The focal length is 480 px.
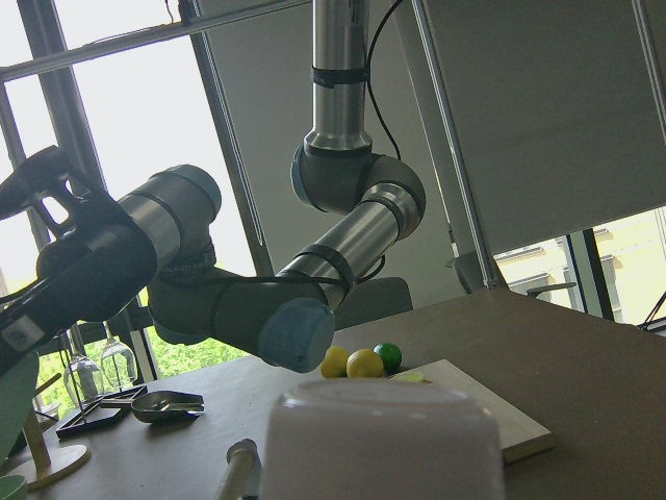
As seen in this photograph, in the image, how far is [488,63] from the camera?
2649 mm

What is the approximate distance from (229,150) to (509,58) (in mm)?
1616

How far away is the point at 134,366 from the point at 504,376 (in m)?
0.933

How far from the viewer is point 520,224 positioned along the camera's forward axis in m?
2.693

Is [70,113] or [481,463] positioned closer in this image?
[481,463]

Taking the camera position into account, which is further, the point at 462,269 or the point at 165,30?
the point at 462,269

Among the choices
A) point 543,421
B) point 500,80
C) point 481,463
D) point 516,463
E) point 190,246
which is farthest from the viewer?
point 500,80

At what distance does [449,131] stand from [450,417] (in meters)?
1.346

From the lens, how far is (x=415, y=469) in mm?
95

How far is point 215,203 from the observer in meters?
0.468

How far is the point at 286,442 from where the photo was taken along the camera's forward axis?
0.107 meters

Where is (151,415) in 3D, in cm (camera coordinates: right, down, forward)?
(-35.8, 31.9, 95.0)

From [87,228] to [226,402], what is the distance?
0.712 m

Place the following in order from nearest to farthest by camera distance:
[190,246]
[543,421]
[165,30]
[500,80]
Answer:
1. [190,246]
2. [543,421]
3. [165,30]
4. [500,80]

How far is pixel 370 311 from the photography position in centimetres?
187.2

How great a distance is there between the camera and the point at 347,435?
10.0 cm

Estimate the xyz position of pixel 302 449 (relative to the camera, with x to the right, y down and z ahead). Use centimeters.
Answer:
(-0.7, 4.2, 10.3)

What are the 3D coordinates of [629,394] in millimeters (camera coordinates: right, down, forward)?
(361, 173, 590)

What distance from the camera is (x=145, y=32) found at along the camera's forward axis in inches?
50.68

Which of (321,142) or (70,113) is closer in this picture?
(321,142)

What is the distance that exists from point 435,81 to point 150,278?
1174 millimetres

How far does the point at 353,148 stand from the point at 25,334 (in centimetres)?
47.7

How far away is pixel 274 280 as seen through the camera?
1.486 feet
